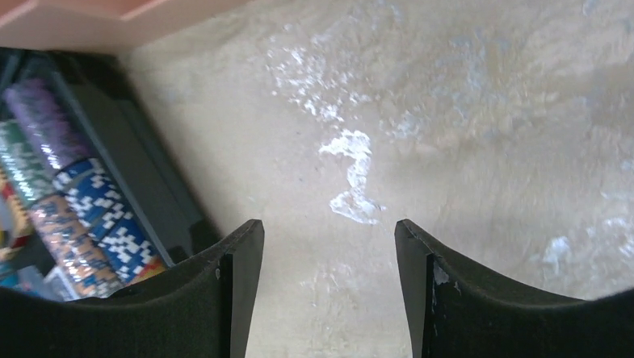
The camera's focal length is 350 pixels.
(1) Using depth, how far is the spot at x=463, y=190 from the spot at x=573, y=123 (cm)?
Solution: Just about 6.0 cm.
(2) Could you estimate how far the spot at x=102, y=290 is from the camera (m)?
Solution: Estimated at 0.264 m.
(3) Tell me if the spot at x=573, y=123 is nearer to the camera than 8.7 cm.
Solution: No
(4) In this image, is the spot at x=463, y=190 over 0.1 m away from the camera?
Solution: Yes
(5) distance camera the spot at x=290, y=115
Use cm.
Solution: Maybe 23.0 cm.
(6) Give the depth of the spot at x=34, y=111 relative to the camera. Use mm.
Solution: Estimated at 249 mm.
